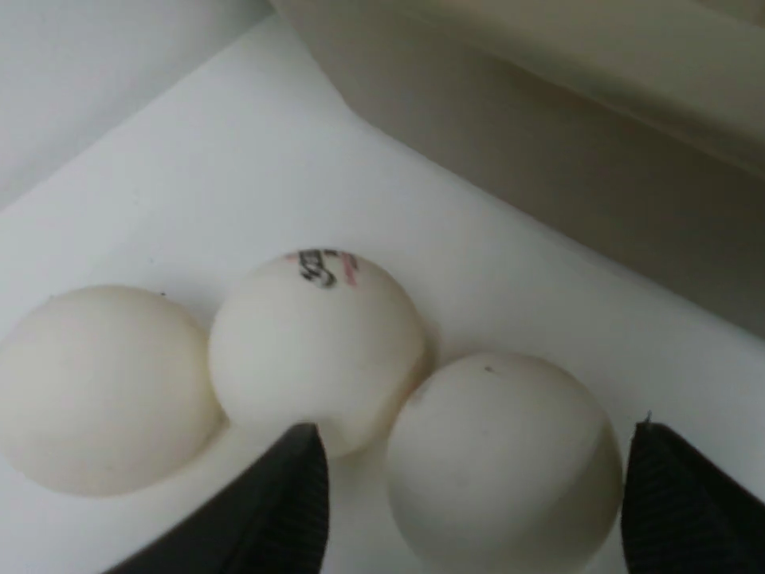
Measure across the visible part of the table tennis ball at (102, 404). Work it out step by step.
True span ≈ 3.8 cm
Opposite edges: (79, 290), (120, 493)
Span in the image = √((120 - 79)² + (493 - 290)²) = 207 px
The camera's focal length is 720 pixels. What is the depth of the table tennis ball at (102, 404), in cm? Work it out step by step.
Distance = focal length × true span / span in the image = 720 × 3.8 / 207 = 13.2 cm
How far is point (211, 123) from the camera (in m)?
0.196
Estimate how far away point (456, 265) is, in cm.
16.5
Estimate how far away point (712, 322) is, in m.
0.151
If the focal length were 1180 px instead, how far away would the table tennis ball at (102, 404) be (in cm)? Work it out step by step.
Distance = focal length × true span / span in the image = 1180 × 3.8 / 207 = 21.7 cm
